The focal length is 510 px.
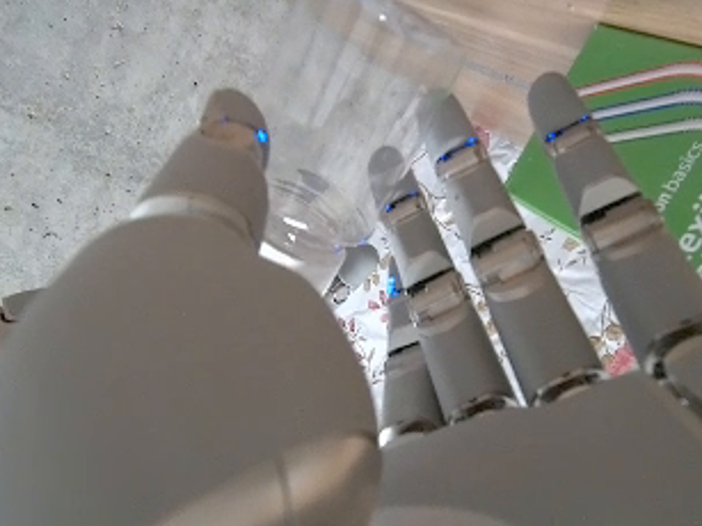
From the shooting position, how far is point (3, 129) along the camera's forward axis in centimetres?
62.6

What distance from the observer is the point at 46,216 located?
0.692 m

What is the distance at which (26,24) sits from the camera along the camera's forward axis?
595 mm

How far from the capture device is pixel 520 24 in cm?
27.2

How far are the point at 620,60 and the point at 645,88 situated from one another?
0.017 metres

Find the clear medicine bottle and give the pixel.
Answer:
[339,53]

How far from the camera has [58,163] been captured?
0.672 m

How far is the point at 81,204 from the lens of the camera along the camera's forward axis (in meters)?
0.708

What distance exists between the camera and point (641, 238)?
0.319 ft

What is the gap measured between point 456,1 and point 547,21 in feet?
0.239

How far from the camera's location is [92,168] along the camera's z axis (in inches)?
27.37

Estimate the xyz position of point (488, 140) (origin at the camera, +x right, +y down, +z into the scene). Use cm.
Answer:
(19.3, -15.5, 70.7)

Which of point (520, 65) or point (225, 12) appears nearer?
point (520, 65)

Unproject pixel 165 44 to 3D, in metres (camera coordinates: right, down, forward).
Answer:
(-0.234, -0.254, 0.676)

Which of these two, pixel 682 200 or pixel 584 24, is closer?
pixel 682 200

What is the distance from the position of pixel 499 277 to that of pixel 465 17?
0.795ft

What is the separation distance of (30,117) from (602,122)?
65.5cm
